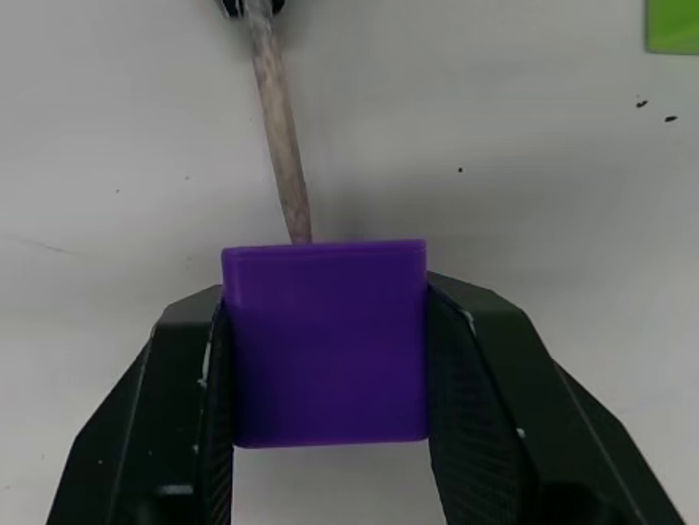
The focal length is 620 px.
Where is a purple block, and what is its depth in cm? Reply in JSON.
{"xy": [328, 317], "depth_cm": 8.4}
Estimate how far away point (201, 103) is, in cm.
11.2
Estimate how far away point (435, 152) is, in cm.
11.2
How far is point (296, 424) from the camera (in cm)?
8.6
